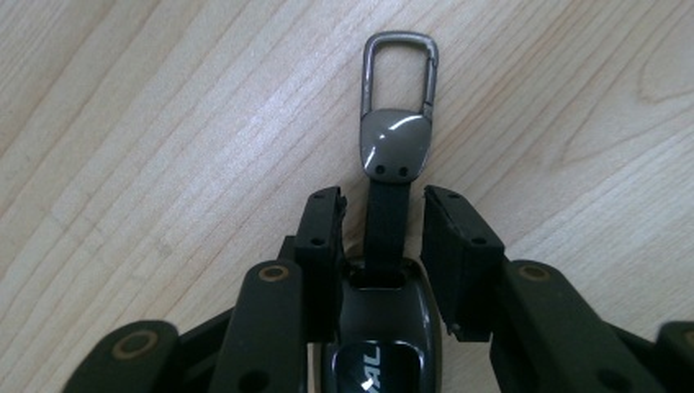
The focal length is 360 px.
I'm about to grab the grey metal keychain clip. How wide is it? [centimeters] -> around 2.1 cm
Give me the depth of the grey metal keychain clip. [centimeters] -> around 8.8 cm
